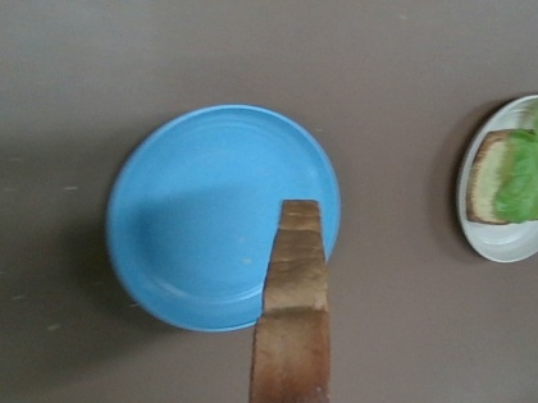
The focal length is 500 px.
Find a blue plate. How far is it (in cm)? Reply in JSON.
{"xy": [197, 193], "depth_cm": 42.2}
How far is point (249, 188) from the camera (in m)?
0.44
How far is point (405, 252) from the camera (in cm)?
55.5
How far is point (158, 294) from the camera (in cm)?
41.9
